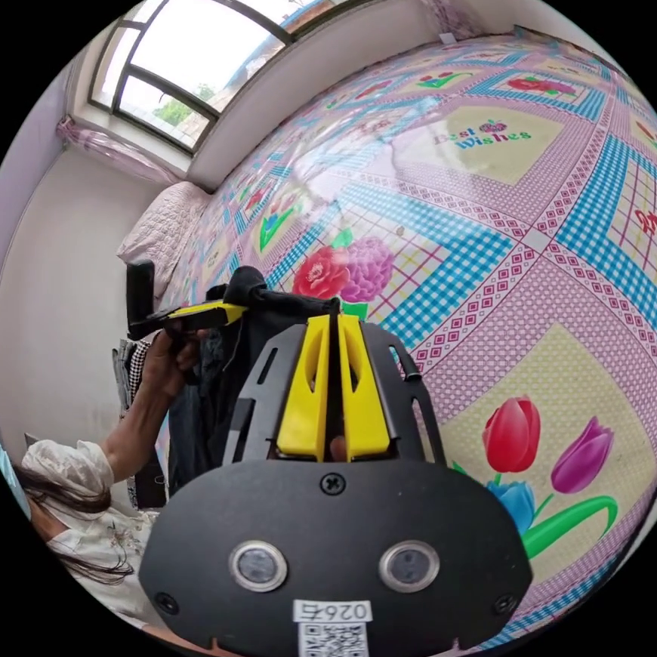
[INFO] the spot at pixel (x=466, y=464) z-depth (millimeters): 123
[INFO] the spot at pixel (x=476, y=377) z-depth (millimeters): 140
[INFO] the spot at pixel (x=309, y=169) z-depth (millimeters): 456
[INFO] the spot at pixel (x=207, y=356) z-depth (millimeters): 407
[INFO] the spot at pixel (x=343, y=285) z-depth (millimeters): 261
